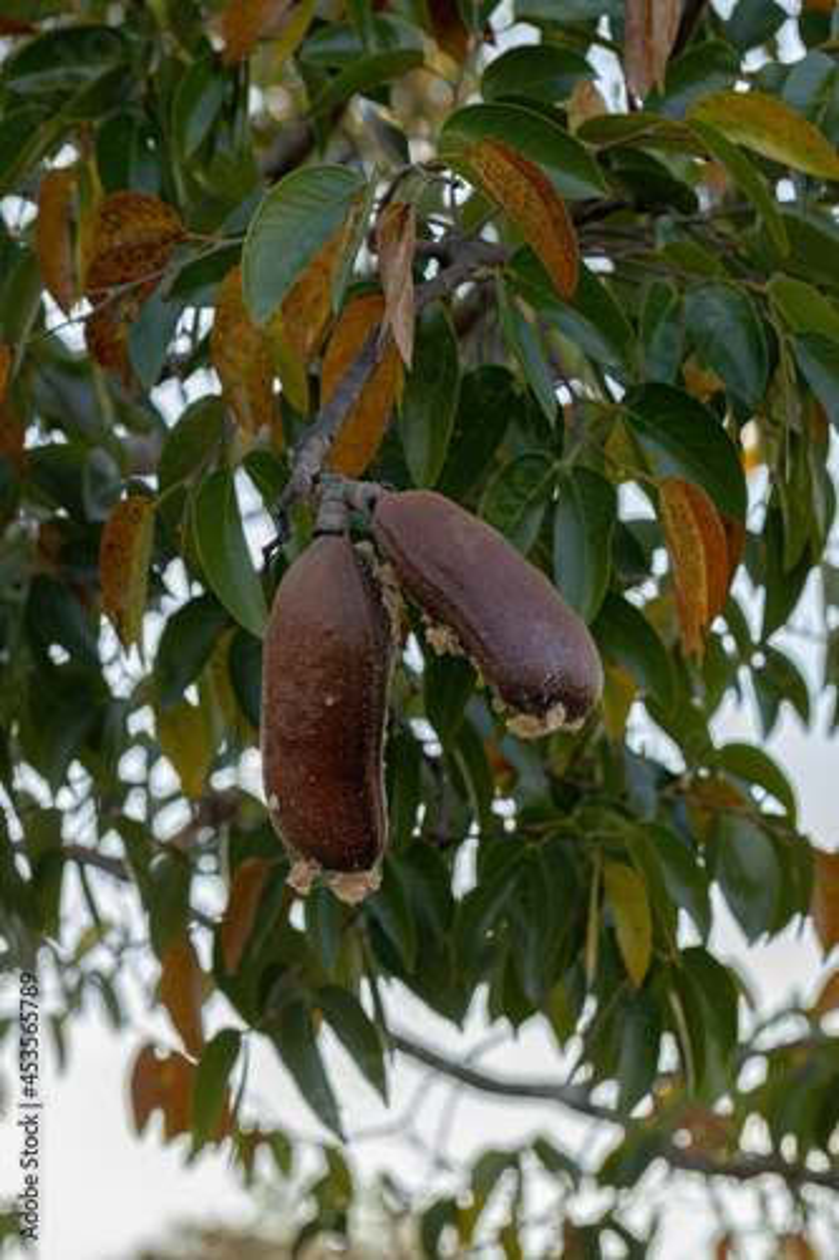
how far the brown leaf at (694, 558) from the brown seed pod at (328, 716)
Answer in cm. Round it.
24 cm

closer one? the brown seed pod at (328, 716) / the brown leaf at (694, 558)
the brown seed pod

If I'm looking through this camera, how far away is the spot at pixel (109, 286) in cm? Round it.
95 cm

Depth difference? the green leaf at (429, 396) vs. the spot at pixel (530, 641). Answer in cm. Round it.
24 cm

